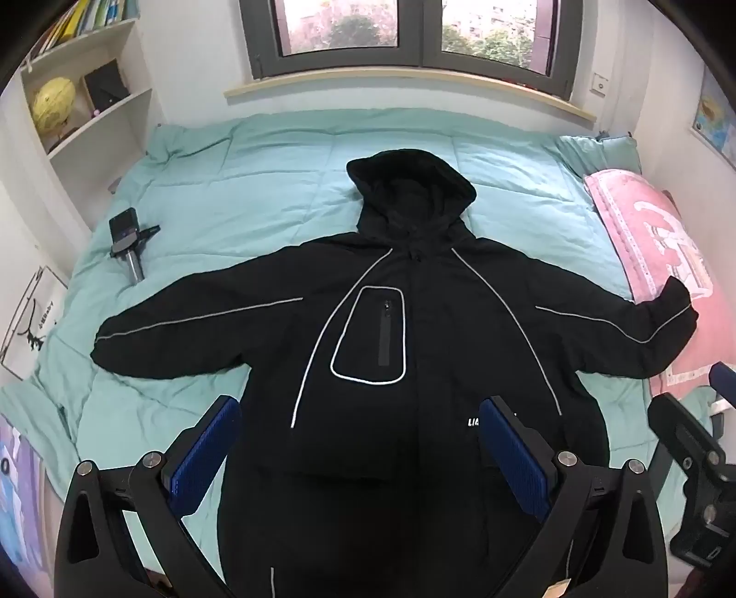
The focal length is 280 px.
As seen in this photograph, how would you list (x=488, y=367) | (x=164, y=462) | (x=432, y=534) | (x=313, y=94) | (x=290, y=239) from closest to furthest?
1. (x=164, y=462)
2. (x=432, y=534)
3. (x=488, y=367)
4. (x=290, y=239)
5. (x=313, y=94)

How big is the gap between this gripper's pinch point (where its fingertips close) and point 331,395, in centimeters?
27.5

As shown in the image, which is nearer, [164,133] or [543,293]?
[543,293]

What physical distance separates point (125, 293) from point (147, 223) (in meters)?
0.274

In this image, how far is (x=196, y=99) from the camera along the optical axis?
2.567ft

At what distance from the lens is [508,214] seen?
1.994ft

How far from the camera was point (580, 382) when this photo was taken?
36.2 cm

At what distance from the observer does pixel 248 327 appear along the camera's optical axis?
45.4 centimetres

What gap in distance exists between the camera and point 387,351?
42.3cm

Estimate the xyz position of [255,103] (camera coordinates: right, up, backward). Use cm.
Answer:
(-42.6, 80.1, -82.6)

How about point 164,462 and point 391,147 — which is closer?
point 164,462

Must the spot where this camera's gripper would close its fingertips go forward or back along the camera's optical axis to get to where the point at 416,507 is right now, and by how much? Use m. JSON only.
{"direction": "forward", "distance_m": 0.136}

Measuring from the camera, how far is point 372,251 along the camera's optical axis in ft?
1.754

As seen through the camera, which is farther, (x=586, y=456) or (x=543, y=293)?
(x=543, y=293)

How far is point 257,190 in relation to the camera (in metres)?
0.679

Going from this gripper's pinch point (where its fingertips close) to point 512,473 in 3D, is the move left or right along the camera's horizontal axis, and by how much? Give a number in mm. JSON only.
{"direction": "right", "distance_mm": 52}

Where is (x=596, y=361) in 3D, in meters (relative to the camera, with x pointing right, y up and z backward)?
(0.425, -0.094, -0.387)

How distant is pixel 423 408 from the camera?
1.215 ft

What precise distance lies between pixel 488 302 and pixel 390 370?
0.214 meters

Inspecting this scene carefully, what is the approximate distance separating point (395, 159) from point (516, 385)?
0.528 meters

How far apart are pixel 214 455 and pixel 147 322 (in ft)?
1.731

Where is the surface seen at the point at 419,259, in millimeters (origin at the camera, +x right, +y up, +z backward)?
(103, 95, -525)

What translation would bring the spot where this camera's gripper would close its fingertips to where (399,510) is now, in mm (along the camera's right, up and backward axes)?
(40, -195, -134)

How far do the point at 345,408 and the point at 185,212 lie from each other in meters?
0.707

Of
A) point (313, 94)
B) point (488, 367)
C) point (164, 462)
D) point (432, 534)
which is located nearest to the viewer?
point (164, 462)

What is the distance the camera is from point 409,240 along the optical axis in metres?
0.552

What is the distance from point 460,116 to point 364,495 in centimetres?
108.8
